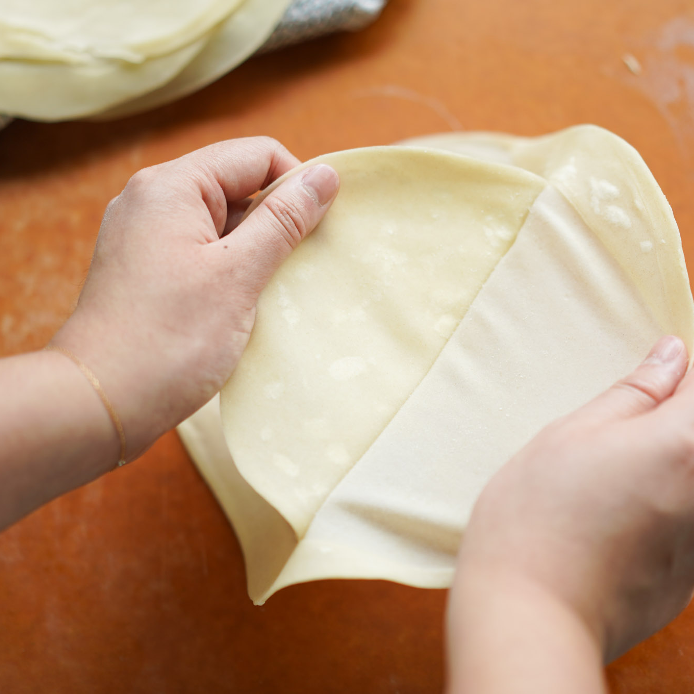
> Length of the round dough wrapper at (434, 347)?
22.9 centimeters.
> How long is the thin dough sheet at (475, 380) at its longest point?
23.5 centimeters.
